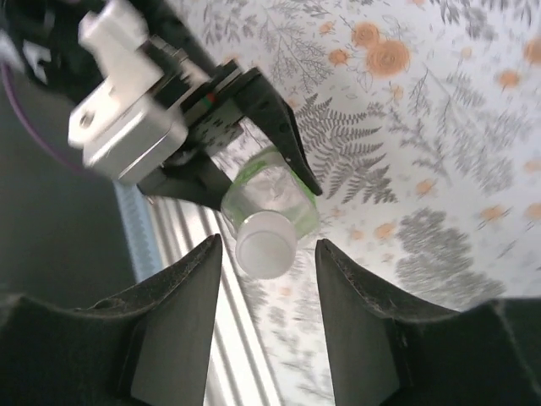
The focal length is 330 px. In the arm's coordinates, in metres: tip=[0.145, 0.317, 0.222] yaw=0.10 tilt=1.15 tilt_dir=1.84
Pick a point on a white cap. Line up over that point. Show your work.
White cap: pixel (265, 249)
Spot straight below the gripper: (284, 249)
Gap right in the picture ~ -0.010 m
Gap up in the picture ~ 0.000 m
Picture right, in the arm's axes = (cos(yaw), sin(yaw)) = (cos(0.10), sin(0.10)) = (0.995, 0.100)
Picture up, in the arm's axes = (-sin(yaw), cos(yaw)) = (-0.100, 0.995)
Move = gap right * picture right + gap up * picture up = -0.010 * (0.995, 0.100) + 0.000 * (-0.100, 0.995) = (-0.010, -0.001) m
Target = tip + move = (0.145, 0.317) + (-0.010, -0.001) = (0.135, 0.316) m
Distance to move = sqrt((-0.010)**2 + (-0.001)**2) = 0.010 m
Lined up before the move (within 0.02 m)? 0.010 < 0.02, so yes
